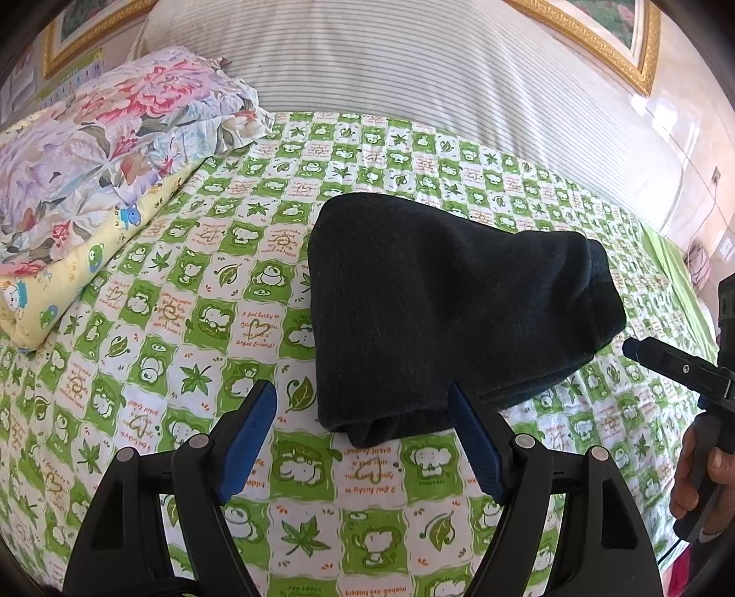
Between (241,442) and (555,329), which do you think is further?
(555,329)

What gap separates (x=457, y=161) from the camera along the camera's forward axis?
1.306ft

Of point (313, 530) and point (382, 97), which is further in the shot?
point (382, 97)

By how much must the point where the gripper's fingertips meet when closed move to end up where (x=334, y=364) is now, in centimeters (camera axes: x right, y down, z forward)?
(-1.4, -0.5, 1.3)

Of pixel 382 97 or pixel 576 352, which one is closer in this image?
pixel 576 352

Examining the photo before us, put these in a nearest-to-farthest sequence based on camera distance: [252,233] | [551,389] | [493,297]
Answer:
[493,297] < [551,389] < [252,233]

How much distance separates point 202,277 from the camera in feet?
0.741

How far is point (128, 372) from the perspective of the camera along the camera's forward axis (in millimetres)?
159

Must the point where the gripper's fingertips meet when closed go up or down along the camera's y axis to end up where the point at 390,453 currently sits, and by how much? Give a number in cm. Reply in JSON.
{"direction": "down", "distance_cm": 5.9}

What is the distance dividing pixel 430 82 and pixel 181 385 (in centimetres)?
53.2

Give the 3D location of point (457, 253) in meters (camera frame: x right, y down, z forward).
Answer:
(0.061, -0.035, 0.171)

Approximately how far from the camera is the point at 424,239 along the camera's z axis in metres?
0.174

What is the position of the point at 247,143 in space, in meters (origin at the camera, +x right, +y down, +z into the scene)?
(-0.169, -0.243, 0.341)

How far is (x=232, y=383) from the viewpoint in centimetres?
17.7

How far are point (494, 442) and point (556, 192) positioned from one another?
1.795 feet

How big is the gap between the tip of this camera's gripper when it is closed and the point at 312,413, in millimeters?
64

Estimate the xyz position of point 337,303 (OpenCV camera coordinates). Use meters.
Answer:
(-0.014, -0.002, 0.156)

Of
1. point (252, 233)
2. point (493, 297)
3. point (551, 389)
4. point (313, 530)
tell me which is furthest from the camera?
point (252, 233)

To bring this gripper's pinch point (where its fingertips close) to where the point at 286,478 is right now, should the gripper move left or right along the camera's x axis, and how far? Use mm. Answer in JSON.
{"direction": "left", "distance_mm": 45}

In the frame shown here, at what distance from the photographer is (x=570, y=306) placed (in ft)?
0.580

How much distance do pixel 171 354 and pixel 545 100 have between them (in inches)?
26.69

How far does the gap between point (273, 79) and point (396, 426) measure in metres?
0.540

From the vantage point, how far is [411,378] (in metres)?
0.145

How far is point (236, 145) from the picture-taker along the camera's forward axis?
0.333 meters

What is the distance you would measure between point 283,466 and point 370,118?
1.594ft

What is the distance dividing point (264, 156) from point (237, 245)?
7.46 inches

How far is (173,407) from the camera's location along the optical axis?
15.5cm
